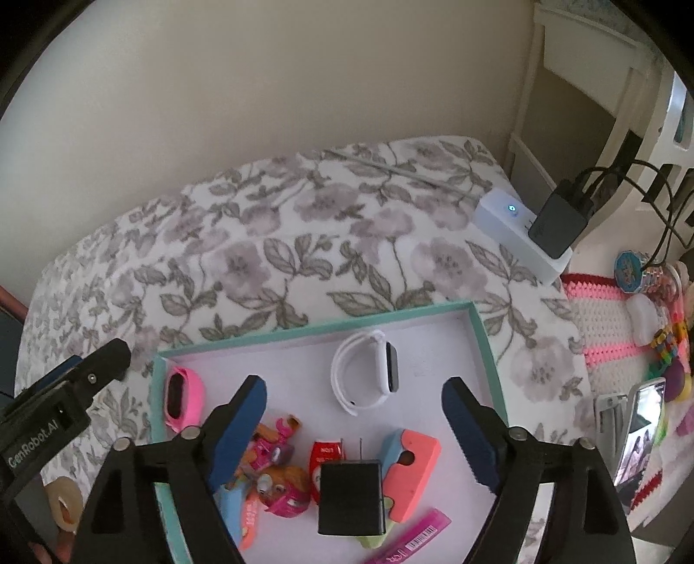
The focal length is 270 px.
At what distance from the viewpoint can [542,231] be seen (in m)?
0.20

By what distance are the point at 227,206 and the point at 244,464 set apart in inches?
12.27

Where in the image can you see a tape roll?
(65, 503)

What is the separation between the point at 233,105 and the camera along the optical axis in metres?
0.29

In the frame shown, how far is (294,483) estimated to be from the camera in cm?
15.1

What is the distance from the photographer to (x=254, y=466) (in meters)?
0.16

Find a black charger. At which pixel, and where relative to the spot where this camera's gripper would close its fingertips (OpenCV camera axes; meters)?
(351,498), offset (-0.001, 0.079, 0.000)

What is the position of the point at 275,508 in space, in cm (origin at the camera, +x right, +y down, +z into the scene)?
(-5.1, 13.5, 13.5)

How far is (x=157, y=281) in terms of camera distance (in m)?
0.28

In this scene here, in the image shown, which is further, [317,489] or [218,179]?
[218,179]

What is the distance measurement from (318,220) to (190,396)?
0.22 m

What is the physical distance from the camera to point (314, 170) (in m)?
0.33

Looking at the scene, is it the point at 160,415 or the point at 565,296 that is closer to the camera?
the point at 160,415

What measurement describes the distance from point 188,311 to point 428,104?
0.45 m

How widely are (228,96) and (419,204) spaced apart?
0.33m

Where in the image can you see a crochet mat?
(607, 321)

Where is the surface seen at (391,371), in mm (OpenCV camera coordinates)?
(27, 45, 180)

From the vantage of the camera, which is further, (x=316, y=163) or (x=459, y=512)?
(x=316, y=163)

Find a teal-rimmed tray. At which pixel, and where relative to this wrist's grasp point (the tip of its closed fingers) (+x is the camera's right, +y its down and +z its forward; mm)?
(482,339), offset (100, -11, 59)

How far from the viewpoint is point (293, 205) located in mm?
299

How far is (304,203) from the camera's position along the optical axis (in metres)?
0.30

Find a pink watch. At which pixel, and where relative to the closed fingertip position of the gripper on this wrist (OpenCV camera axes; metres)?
[184, 397], offset (-0.153, 0.047, 0.069)

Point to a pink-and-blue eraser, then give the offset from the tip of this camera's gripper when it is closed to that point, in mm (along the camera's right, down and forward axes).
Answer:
(407, 468), offset (38, 76, 28)
